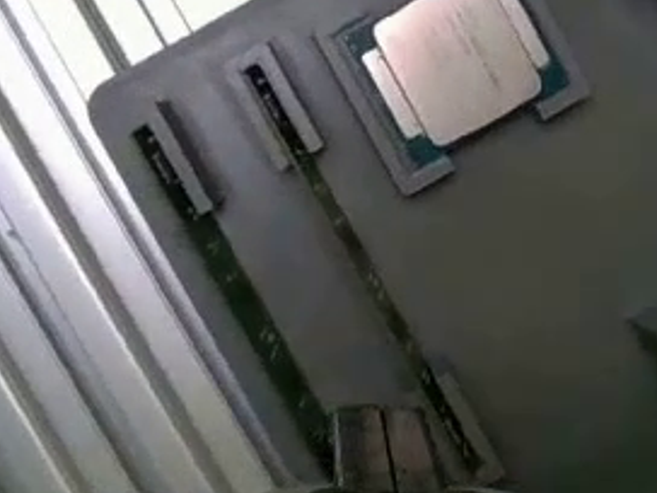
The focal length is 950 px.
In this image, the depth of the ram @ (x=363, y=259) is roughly 29.6 centimetres.
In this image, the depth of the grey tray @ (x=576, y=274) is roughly 29.9 centimetres.
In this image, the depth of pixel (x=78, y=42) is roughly 29.2 centimetres.
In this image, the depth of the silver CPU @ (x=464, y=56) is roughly 27.6 centimetres.
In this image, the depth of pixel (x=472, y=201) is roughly 29.5 centimetres.
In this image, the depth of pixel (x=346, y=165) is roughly 29.2 centimetres.
